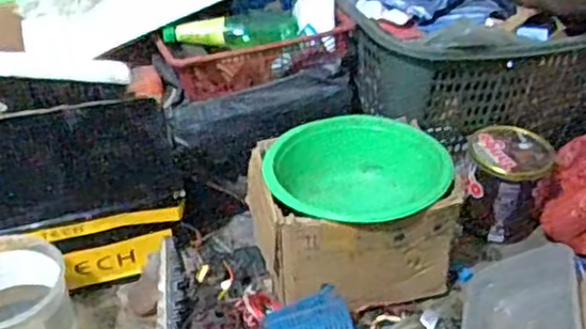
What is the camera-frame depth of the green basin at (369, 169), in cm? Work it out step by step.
Edges: (262, 169), (454, 169)
Physical size across the view ≈ 30.6 cm
Apparent size = 454 − 262 = 192 px
Focal length ≈ 660 px
Distance from the camera = focal length × physical size ÷ apparent size = 660 × 30.6 ÷ 192 = 105.2 cm
